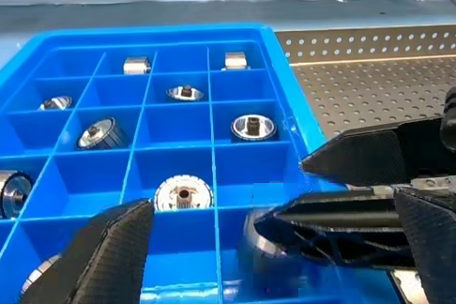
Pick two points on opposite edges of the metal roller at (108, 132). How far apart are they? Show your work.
Physical size: about 2.9 cm
Edges: (81, 134), (123, 132)
Apparent size = sqrt((123 - 81)^2 + (134 - 132)^2) = 42 px
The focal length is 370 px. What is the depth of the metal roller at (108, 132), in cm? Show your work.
Distance from the camera = focal length * physical size / apparent size = 370 * 2.9 / 42 = 25.5 cm
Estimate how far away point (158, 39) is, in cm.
33.8
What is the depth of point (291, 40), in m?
0.41
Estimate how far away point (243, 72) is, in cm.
31.1
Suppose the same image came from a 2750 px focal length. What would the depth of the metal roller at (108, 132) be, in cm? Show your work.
Distance from the camera = focal length * physical size / apparent size = 2750 * 2.9 / 42 = 189.9 cm
